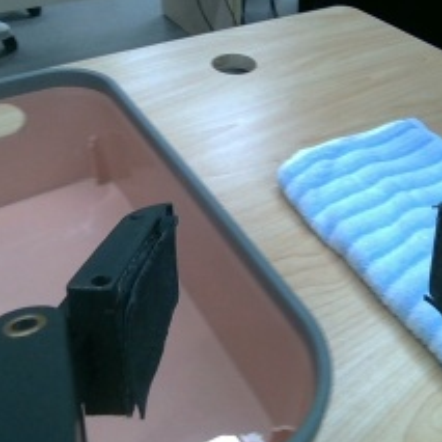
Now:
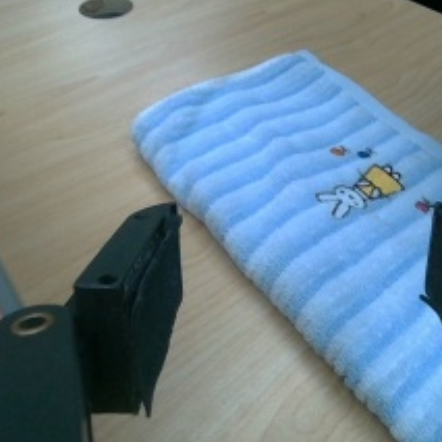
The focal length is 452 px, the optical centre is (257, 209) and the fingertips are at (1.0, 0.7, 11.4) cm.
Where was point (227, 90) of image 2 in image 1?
[353, 147]
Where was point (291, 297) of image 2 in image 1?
[428, 322]
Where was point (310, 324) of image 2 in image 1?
out of view
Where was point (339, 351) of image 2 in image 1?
out of view
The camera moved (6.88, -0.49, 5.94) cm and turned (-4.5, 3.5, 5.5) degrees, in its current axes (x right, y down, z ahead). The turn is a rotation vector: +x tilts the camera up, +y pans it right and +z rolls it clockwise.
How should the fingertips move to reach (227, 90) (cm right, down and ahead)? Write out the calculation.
Same point in image 1: (353, 147)
Lens distortion: small
Without the rotation = (353, 147) rotated by (4.5, -3.5, -5.5) degrees = (318, 104)
Shift in x = 318 - 227 = 91 px
Pixels from centre = 318 - 257 = 61 px
Depth = (focal length × move right - pixels from centre × move ahead) / shift = (452 × 6.88 - 61 × 5.94) / 91 = (3109.76 - 362.34) / 91 = 2747.42 / 91 = 30.2 cm
Right of the camera = (x - centre x) × depth / focal length = (227 - 257) × 30.2 / 452 = -2.0 cm
Down from the camera = (y - centre y) × depth / focal length = (90 - 209) × 30.2 / 452 = -8.0 cm
From the fingertips = (right, down, depth) - fingertips = (-2.0, -8.0, 30.2) - (1.0, 0.7, 11.4) = (-3.0, -8.7, 18.8) cm
Between the fingers? no
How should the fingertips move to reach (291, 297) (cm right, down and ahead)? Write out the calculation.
Same point in image 1: (428, 322)
Lens distortion: small
Without the rotation = (428, 322) rotated by (4.5, -3.5, -5.5) degrees = (403, 268)
Shift in x = 403 - 291 = 112 px
Pixels from centre = 403 - 257 = 146 px
Depth = (focal length × move right - pixels from centre × move ahead) / shift = (452 × 6.88 - 146 × 5.94) / 112 = (3109.76 - 867.24) / 112 = 2242.52 / 112 = 20.0 cm
Right of the camera = (x - centre x) × depth / focal length = (291 - 257) × 20.0 / 452 = 1.5 cm
Down from the camera = (y - centre y) × depth / focal length = (297 - 209) × 20.0 / 452 = 3.9 cm
From the fingertips = (right, down, depth) - fingertips = (1.5, 3.9, 20.0) - (1.0, 0.7, 11.4) = (0.5, 3.2, 8.6) cm
Between the fingers? no
